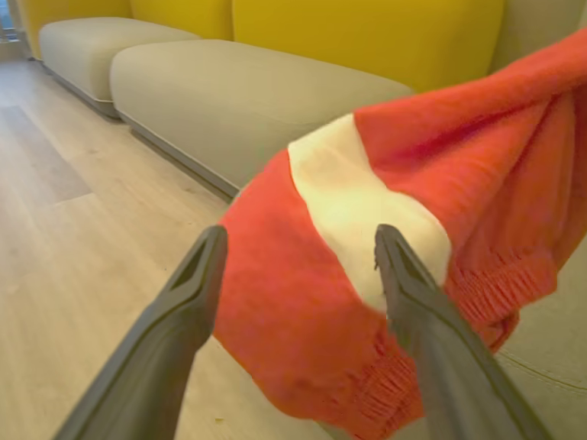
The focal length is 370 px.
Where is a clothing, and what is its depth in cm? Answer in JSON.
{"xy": [472, 158], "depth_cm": 13.3}
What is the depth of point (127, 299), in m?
0.818
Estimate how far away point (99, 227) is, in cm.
104.7
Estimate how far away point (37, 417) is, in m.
0.589
